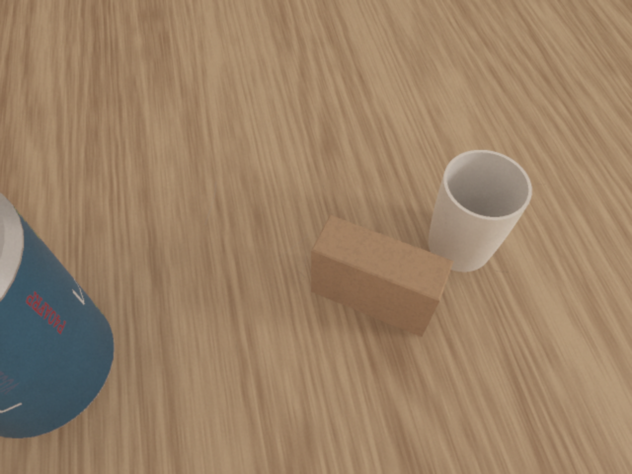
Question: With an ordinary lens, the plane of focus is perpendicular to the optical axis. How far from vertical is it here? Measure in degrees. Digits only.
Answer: 59

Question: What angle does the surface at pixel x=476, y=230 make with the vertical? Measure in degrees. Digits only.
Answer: 1

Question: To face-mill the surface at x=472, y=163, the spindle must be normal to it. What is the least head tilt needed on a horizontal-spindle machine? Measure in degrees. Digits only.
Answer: 1

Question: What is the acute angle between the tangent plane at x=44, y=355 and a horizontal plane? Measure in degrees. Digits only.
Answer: 90

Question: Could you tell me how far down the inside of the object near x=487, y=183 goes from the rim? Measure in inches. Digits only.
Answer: 2

